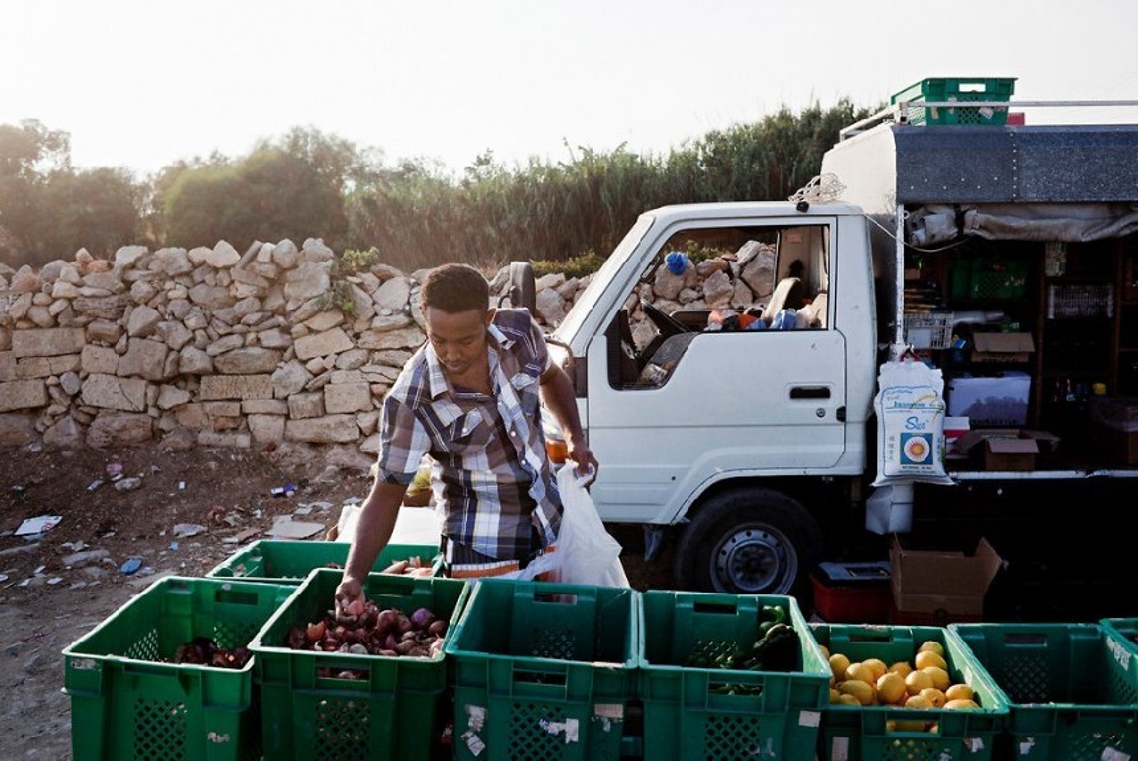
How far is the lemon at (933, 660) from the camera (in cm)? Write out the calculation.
Edge pixels: (914, 661), (945, 661)
True size: about 9.5 cm
Apparent size = 945 - 914 = 31 px
Focal length: about 950 px
Distance = focal length * true size / apparent size = 950 * 9.5 / 31 = 291.1 cm
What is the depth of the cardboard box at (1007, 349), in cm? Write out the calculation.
Edge pixels: (972, 347), (1035, 347)
True size: about 34.7 cm
Apparent size = 1035 - 972 = 63 px
Distance = focal length * true size / apparent size = 950 * 34.7 / 63 = 523.3 cm
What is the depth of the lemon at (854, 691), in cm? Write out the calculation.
Edge pixels: (836, 688), (875, 692)
True size: about 11.1 cm
Apparent size = sqrt((875 - 836)^2 + (692 - 688)^2) = 39 px
Distance = focal length * true size / apparent size = 950 * 11.1 / 39 = 270.4 cm
